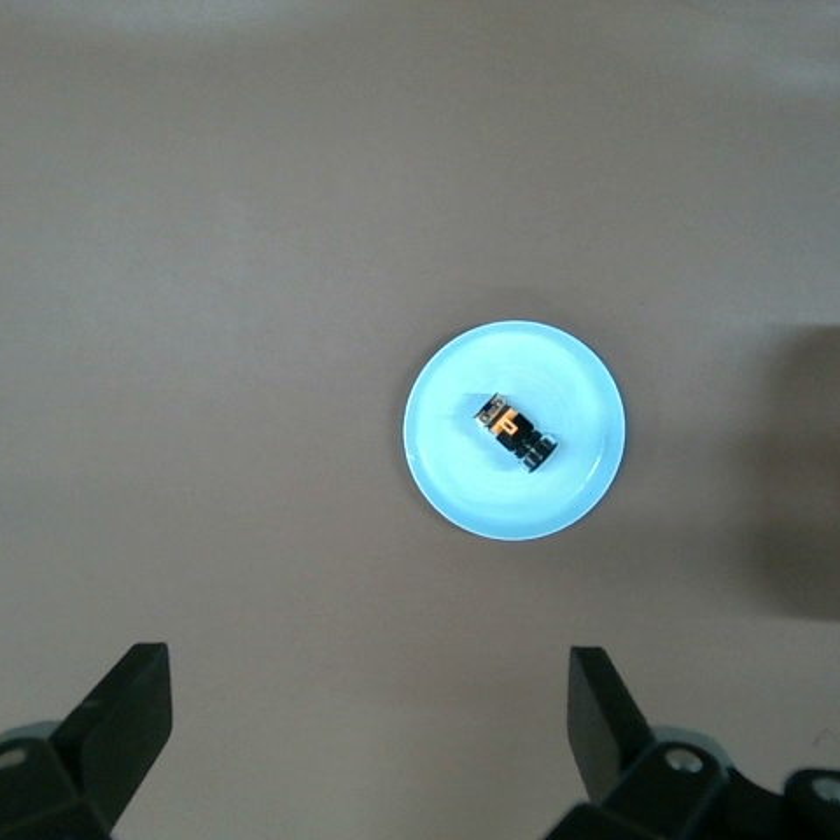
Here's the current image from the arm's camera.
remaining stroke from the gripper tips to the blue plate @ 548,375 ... 42.1 cm
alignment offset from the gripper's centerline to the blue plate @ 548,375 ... right by 12.6 cm; up by 7.0 cm
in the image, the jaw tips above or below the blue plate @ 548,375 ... below
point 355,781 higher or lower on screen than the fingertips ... lower
